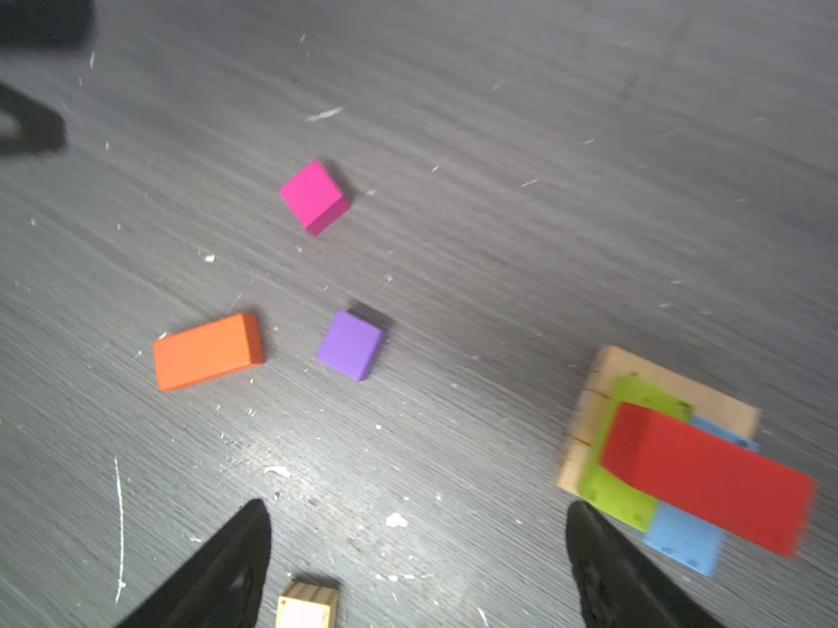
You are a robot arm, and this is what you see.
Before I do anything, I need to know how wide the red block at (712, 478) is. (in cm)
About 3 centimeters
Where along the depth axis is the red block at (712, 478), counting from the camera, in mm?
About 128 millimeters
